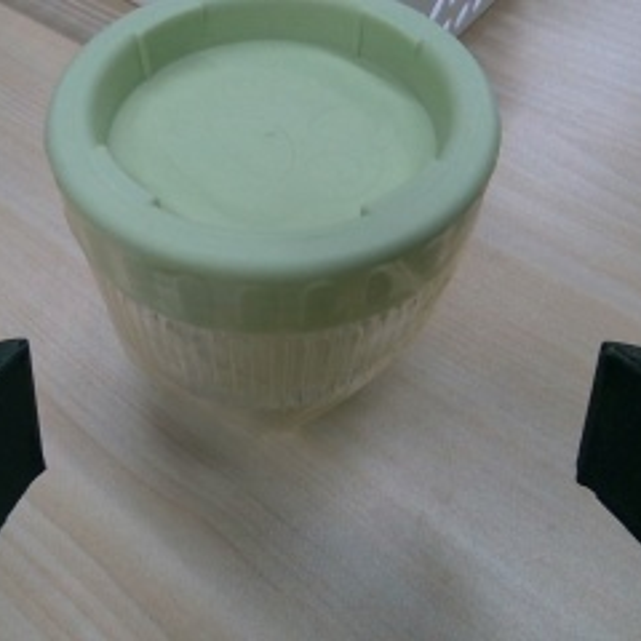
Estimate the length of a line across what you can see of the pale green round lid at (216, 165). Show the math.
True size ≈ 7.0 cm
Edges: (54, 165), (492, 165)
Apparent size = 492 - 54 = 438 px
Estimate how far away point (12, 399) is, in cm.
8.2
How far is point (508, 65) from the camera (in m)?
0.228
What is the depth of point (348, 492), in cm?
14.1
